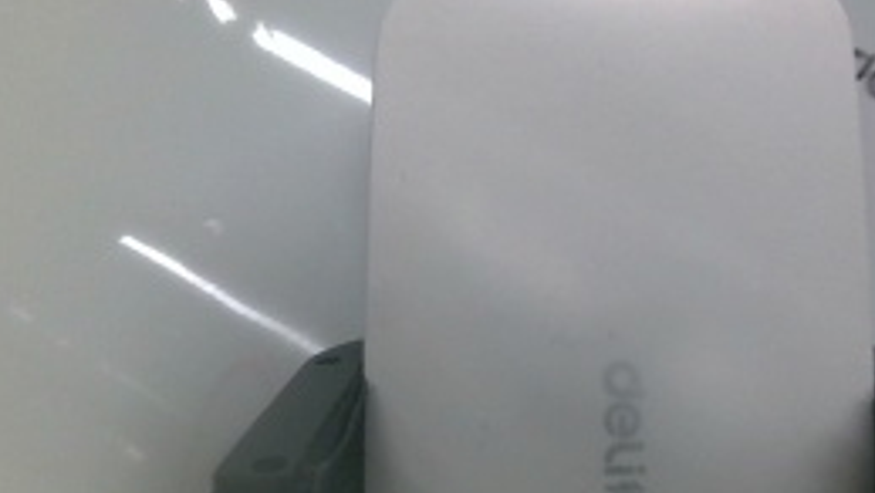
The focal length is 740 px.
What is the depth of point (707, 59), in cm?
8.8
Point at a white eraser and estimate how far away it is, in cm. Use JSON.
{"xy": [623, 346], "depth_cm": 8.4}
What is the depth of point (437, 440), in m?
0.084
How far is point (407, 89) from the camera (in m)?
0.089
